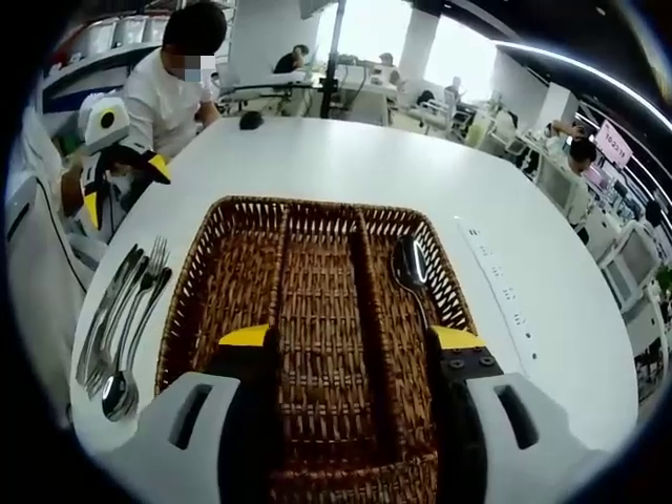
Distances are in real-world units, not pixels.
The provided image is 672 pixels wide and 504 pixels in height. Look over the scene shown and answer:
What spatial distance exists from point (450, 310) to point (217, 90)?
129.68 inches

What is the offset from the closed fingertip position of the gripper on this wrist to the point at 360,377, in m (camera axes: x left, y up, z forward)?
(-0.002, -0.067, 0.035)

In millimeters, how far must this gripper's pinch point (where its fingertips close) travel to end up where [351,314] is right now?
83

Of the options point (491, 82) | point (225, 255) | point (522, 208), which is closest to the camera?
point (225, 255)

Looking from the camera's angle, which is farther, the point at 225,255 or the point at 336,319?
the point at 225,255

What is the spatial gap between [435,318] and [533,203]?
628 mm

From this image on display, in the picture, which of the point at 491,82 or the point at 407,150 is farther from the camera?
the point at 491,82

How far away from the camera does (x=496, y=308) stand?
0.779 ft

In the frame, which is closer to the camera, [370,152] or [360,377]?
[360,377]

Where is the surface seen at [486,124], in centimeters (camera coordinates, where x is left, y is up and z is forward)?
(-208.6, 163.0, 250.1)

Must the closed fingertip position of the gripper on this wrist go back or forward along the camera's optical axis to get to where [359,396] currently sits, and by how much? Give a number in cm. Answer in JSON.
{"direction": "forward", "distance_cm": 2.2}

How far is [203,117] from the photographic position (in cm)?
73.7

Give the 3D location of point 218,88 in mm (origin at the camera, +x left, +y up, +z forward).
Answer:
(1666, 1933, 2120)

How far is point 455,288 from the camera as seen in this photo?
19.3 cm

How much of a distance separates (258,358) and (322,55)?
377.5 cm

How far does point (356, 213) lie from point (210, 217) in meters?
0.17

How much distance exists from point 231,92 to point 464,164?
304.9 cm

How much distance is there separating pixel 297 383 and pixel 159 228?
0.929ft

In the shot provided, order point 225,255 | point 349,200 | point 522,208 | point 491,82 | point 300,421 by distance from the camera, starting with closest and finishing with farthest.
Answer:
1. point 300,421
2. point 225,255
3. point 349,200
4. point 522,208
5. point 491,82

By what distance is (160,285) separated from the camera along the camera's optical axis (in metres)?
0.19

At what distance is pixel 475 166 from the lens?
58.5 centimetres

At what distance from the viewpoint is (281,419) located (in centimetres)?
12.6

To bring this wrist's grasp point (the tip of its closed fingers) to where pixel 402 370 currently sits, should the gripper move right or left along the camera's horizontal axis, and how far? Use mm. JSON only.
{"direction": "right", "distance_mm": 41}

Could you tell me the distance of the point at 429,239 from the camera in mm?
246

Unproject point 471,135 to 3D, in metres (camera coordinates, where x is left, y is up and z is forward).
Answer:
(-1.958, 1.529, 2.794)

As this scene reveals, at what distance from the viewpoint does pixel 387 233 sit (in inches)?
11.27

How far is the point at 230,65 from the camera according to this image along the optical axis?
216.8cm
